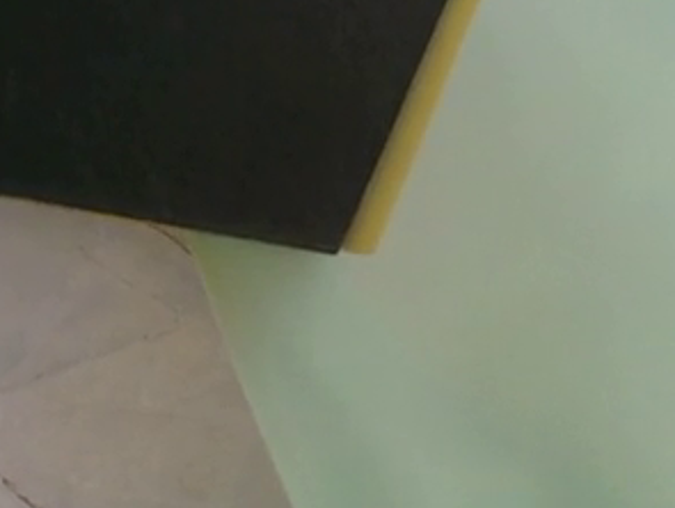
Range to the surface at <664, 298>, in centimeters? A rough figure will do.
13 centimeters

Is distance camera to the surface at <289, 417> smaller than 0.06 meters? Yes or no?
no

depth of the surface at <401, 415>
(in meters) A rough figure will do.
0.12 meters

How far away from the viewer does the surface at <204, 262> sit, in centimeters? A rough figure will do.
13 centimeters

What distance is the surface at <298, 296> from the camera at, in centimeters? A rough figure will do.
13 centimeters

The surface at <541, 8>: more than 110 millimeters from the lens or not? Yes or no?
yes

